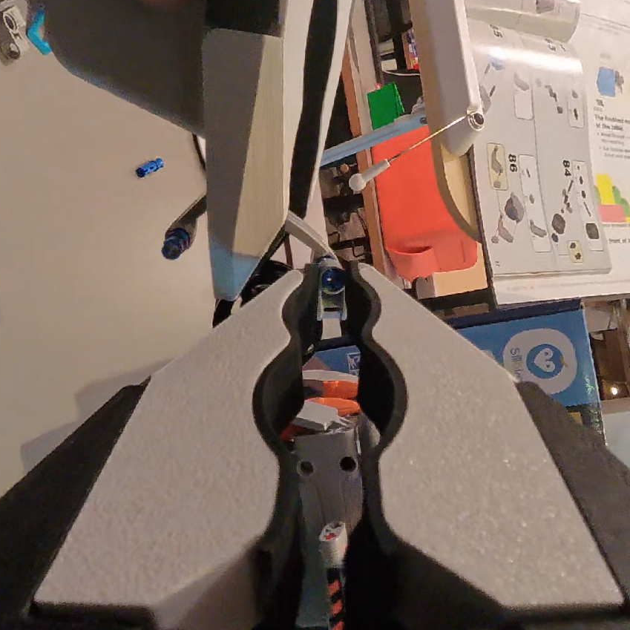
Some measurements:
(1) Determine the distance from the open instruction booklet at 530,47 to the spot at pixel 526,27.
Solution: 2.0 cm
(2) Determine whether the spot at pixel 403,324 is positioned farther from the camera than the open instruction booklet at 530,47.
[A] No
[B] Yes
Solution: A
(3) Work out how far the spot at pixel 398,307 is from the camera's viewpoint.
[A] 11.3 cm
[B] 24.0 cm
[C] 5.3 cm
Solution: A
